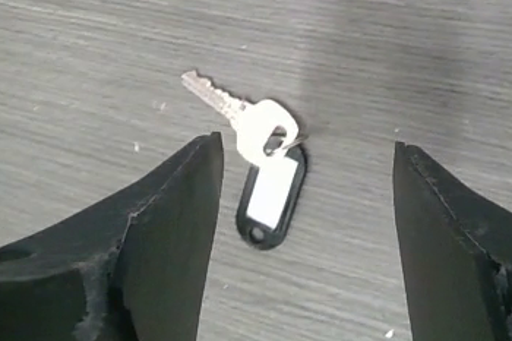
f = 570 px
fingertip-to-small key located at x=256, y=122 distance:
0.07 m
